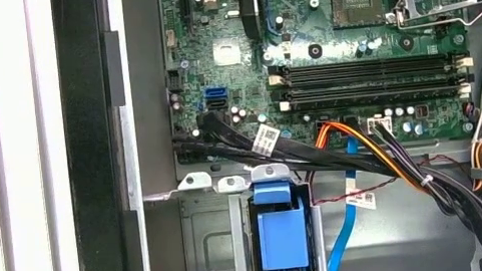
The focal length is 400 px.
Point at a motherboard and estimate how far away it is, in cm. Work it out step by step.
Location: (286, 35)
Opposite edges: (164, 36), (465, 36)
Apparent size = 465 - 164 = 301 px
Physical size: about 24.2 cm
Distance from the camera = focal length * physical size / apparent size = 400 * 24.2 / 301 = 32.2 cm
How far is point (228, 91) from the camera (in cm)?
31.8
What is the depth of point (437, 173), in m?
0.275
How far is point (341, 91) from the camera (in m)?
0.312
